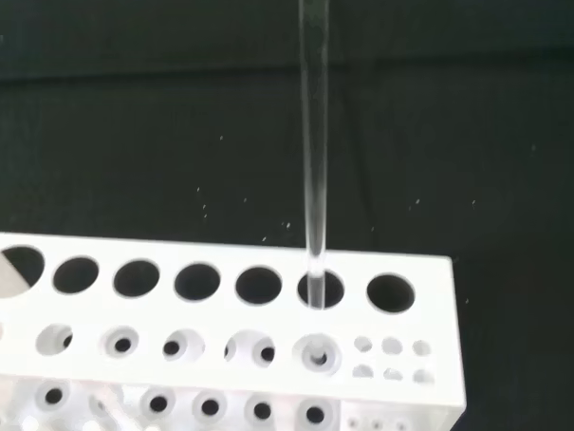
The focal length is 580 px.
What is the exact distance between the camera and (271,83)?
1.554 ft

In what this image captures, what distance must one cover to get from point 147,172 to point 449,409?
0.898 ft

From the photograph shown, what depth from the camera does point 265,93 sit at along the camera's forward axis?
46.6cm

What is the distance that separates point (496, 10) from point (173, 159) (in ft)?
1.05

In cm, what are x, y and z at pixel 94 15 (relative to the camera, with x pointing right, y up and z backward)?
(-17.4, 18.1, -53.0)

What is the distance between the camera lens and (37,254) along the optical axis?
0.28m

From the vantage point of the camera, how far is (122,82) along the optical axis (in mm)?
478

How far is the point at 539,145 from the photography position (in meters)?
0.43

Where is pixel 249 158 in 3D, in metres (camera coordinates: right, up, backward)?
(-0.028, 0.042, -0.427)

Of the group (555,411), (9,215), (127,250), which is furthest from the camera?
(9,215)

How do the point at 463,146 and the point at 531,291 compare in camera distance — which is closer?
the point at 531,291

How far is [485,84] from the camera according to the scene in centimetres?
46.6

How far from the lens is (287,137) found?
439mm

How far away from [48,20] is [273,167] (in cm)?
26.9

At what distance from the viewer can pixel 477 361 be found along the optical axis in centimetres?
33.3

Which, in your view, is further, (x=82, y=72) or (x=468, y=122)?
(x=82, y=72)

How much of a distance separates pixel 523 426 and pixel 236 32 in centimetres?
37.9

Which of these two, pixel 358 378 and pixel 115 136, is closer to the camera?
pixel 358 378

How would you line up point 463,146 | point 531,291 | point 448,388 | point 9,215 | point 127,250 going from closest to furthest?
point 448,388
point 127,250
point 531,291
point 9,215
point 463,146

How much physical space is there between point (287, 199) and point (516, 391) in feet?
0.61

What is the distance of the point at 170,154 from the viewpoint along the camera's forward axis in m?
0.43

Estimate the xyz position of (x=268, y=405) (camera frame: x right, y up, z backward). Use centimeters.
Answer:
(-1.0, -10.4, -31.8)

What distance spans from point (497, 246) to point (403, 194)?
0.231 feet
